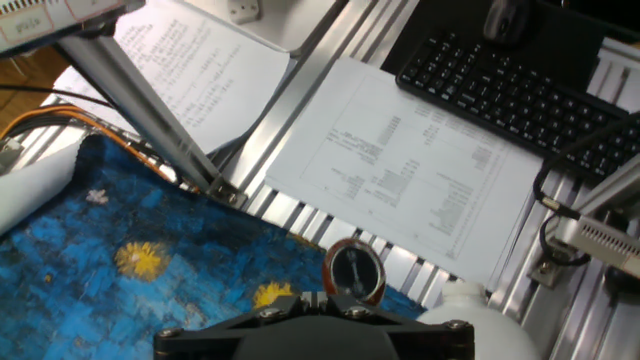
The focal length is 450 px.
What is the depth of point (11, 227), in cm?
57.6
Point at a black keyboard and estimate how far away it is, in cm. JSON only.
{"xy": [510, 90], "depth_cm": 57.9}
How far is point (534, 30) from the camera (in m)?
0.64
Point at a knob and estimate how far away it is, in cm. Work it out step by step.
Pixel: (352, 272)
Edge pixels: (323, 261), (385, 277)
Span in pixels = √((385 − 323)² + (277 − 261)²) = 64 px
Physical span ≈ 3.9 cm
Depth = focal length × physical span / span in pixels = 450 × 3.9 / 64 = 27.4 cm
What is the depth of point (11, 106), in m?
1.68
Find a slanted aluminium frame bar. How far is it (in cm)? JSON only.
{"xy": [150, 110], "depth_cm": 38.9}
